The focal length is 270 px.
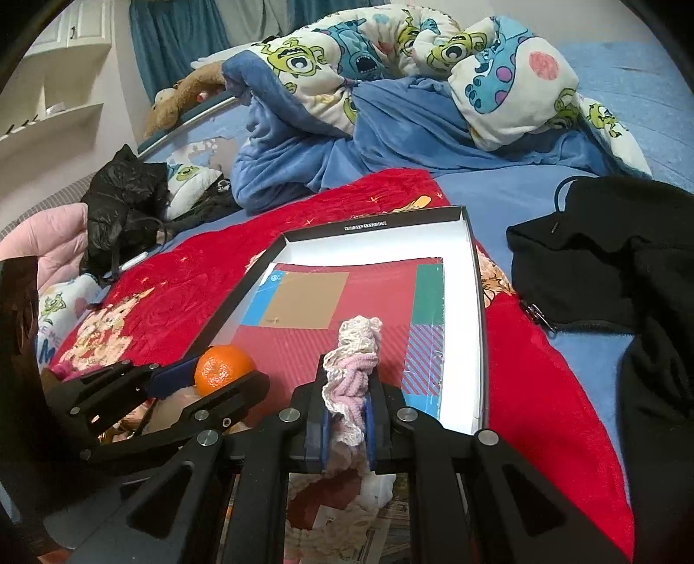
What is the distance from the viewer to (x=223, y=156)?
1.064 meters

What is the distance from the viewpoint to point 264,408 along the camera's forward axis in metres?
0.161

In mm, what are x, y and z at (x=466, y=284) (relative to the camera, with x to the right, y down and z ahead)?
(94, -7, 193)

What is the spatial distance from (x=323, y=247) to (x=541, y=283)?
22.7cm

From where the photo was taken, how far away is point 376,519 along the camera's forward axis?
0.086 m

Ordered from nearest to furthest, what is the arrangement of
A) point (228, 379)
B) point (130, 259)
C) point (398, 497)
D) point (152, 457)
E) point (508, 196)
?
point (152, 457), point (398, 497), point (228, 379), point (508, 196), point (130, 259)

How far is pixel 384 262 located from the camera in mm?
257

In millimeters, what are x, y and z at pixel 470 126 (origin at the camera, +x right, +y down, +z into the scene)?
(305, -410, 506)

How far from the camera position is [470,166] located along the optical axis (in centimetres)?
52.3

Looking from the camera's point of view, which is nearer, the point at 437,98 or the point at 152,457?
the point at 152,457

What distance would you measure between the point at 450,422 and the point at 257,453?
0.324ft

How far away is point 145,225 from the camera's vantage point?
810 mm

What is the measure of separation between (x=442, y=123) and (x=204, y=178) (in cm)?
103.0

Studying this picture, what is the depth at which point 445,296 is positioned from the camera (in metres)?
0.194

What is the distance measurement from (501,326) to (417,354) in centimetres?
6.3

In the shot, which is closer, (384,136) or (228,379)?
(228,379)

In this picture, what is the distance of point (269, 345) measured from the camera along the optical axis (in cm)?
21.1

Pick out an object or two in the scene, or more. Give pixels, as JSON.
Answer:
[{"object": "box", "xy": [475, 311]}, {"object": "black garment", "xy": [607, 269]}]
